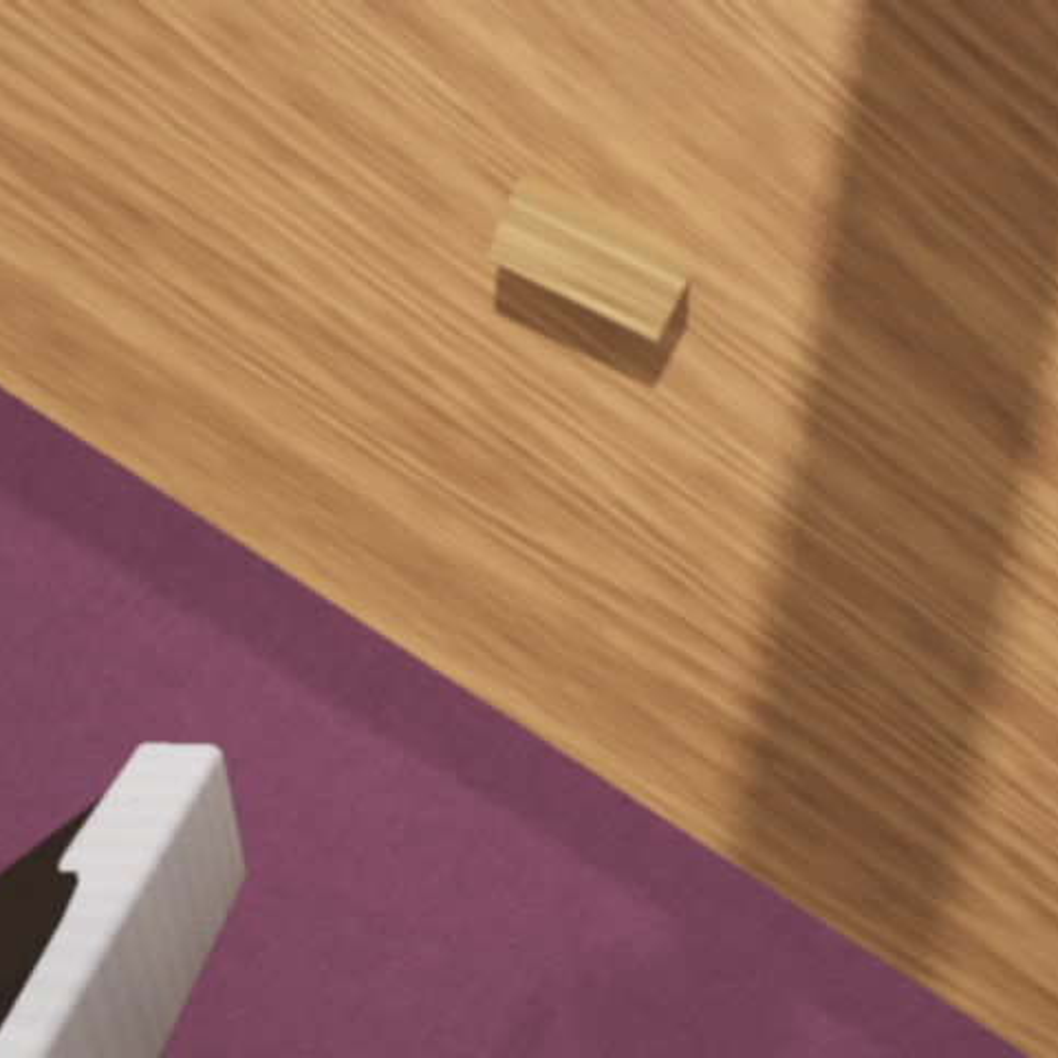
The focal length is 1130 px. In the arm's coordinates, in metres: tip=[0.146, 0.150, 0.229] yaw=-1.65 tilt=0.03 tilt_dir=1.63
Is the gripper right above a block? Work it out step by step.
Block: at (589, 256)
Spot straight below the gripper: (693, 200)
Offset right in the picture ~ -0.028 m
Offset up in the picture ~ -0.009 m
Picture right, in the arm's axes = (cos(yaw), sin(yaw)) = (cos(-1.65), sin(-1.65)) = (-0.079, -0.997)
Picture up, in the arm's axes = (-sin(yaw), cos(yaw)) = (0.997, -0.079)
Move = offset right * picture right + offset up * picture up = -0.028 * (-0.079, -0.997) + (-0.009) * (0.997, -0.079) = (-0.007, 0.029) m
Goal = tip + move = (0.146, 0.150) + (-0.007, 0.029) = (0.139, 0.179) m
Distance to move = sqrt((-0.007)**2 + 0.029**2) = 0.030 m
Lined up (within 0.02 m)? 0.030 >= 0.02, so no
